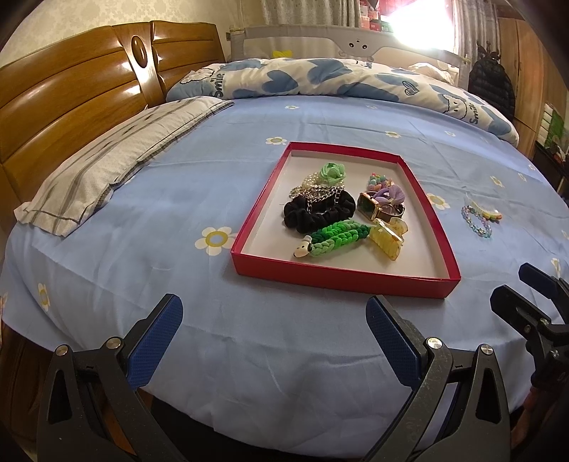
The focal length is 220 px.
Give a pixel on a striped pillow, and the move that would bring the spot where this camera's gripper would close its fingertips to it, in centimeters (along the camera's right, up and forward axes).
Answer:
(117, 156), offset (-34.2, 20.3, 23.5)

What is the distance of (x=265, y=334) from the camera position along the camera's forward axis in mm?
157

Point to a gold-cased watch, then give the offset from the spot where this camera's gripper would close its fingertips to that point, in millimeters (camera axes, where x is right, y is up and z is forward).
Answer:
(370,205), offset (114, 68, 114)

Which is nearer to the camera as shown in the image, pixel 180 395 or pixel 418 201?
pixel 180 395

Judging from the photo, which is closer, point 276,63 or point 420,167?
point 420,167

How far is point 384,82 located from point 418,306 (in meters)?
0.966

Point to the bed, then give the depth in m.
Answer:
(178, 198), 0.306 m

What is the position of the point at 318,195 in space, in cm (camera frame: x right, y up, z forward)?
(5.3, 4.7, 26.3)

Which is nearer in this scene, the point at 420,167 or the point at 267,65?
the point at 420,167

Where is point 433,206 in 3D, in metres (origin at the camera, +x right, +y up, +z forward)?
(0.240, 0.042, 0.267)

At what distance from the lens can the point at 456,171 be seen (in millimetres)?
350

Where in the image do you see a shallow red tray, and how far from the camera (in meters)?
(338, 279), 0.170 meters

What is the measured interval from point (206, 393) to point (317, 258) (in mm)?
156

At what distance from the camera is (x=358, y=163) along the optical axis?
1.198ft

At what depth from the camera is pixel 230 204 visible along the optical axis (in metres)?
0.283

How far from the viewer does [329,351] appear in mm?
144

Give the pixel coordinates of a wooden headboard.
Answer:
(71, 106)

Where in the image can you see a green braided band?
[339,237]

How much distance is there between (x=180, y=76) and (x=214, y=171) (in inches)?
41.27

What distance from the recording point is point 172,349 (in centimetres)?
14.8

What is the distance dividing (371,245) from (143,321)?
0.215m

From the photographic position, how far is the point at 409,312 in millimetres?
156

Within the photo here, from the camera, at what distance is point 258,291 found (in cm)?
18.5
